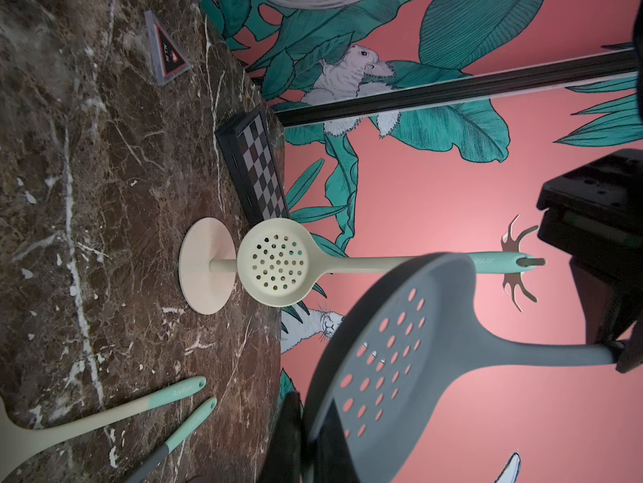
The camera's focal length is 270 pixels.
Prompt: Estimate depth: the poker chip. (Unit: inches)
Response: poker chip not found

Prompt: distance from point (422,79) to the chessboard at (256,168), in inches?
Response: 17.9 inches

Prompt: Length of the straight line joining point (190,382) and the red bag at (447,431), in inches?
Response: not in frame

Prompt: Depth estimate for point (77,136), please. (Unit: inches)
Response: 9.0 inches

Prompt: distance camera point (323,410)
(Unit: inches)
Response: 3.0 inches

